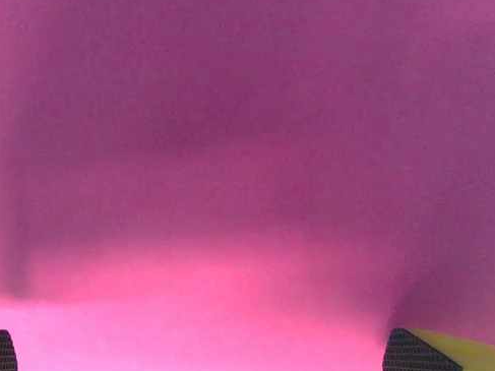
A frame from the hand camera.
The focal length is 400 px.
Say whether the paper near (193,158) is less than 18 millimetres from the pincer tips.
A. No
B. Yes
A. No
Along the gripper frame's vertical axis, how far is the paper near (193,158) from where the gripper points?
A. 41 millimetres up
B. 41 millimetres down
A. 41 millimetres up
